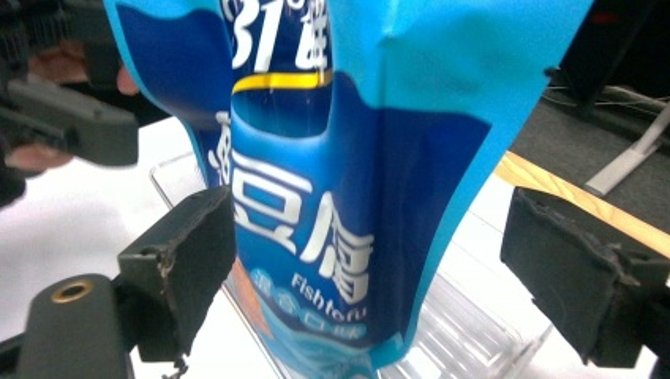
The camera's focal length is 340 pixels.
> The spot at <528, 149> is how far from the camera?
~140.1 centimeters
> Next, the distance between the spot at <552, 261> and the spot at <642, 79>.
~210.6 centimeters
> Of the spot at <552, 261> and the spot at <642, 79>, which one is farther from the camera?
The spot at <642, 79>
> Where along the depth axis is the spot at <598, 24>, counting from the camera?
~142.2 centimeters
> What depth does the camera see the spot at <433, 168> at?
~9.7 centimeters
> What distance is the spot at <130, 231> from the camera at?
~31.6 centimeters
